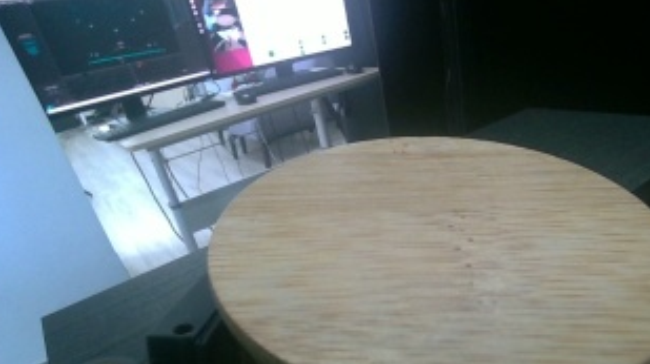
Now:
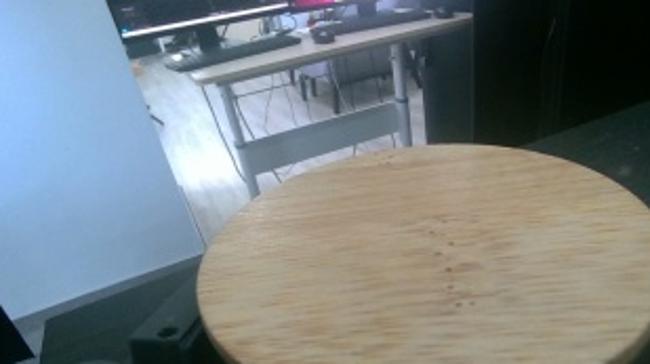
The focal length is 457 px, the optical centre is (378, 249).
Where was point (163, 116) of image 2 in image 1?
[91, 187]
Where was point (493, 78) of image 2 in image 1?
[405, 122]
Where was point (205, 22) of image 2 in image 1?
[129, 93]
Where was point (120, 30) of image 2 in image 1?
[45, 107]
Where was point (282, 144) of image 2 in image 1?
[217, 200]
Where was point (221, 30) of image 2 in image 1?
[147, 100]
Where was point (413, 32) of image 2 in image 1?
[330, 87]
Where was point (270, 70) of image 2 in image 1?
[198, 132]
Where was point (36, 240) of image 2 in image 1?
out of view
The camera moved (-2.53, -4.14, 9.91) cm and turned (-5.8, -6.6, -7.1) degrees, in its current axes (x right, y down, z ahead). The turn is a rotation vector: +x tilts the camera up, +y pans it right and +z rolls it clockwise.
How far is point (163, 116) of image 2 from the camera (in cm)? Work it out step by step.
Match in image 1: (91, 187)
Lens distortion: small
Without the rotation = (91, 187) rotated by (5.8, 6.6, 7.1) degrees = (166, 114)
Shift in x = 166 - 163 = 3 px, too small to triangulate
Depth ≈ 388.9 cm
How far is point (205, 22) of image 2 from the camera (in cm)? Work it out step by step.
Match in image 1: (129, 93)
Lens distortion: small
Without the rotation = (129, 93) rotated by (5.8, 6.6, 7.1) degrees = (208, 23)
Shift in x = 208 - 205 = 3 px, too small to triangulate
Depth ≈ 153.2 cm
